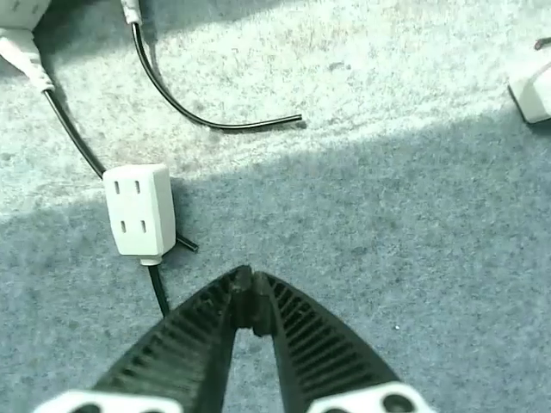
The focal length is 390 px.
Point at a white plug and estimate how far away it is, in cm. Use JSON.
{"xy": [139, 193], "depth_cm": 21.3}
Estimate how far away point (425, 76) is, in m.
0.223
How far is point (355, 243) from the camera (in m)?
0.224
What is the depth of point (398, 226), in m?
0.223
